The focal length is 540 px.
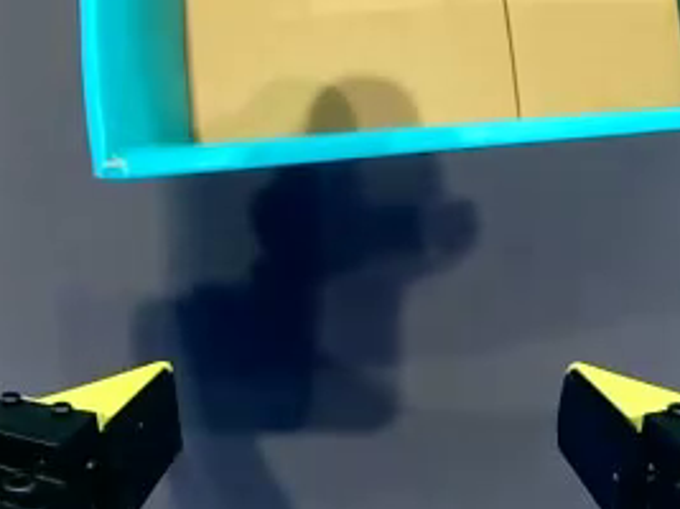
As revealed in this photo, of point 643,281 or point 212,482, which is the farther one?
point 212,482

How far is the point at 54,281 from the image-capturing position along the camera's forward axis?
1.171ft

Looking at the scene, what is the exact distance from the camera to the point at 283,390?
1.223 feet

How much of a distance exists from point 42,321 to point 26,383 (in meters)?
0.061

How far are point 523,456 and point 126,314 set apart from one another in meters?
0.315

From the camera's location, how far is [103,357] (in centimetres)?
36.9

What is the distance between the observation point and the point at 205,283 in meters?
0.356

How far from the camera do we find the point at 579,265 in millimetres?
355

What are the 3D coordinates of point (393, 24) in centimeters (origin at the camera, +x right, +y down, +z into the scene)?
(3.3, -14.5, 31.6)

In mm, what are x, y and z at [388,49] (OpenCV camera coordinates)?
(30, -128, 320)

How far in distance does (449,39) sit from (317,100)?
9.4cm

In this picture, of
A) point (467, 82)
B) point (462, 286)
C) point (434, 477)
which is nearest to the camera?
point (467, 82)

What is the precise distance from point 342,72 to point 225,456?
0.290 metres

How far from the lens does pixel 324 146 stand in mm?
198

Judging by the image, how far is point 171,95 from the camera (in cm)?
28.7

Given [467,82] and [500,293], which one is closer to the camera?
[467,82]

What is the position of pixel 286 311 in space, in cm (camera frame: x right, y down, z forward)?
(-3.6, 3.9, 36.0)

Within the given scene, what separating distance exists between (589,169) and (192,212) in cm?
27.1

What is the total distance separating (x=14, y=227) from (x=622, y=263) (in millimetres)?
448

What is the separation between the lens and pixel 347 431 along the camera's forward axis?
1.246ft

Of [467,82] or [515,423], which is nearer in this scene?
[467,82]

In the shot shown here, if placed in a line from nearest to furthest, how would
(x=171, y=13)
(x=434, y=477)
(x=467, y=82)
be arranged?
(x=171, y=13)
(x=467, y=82)
(x=434, y=477)

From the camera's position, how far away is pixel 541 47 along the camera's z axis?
31.8cm
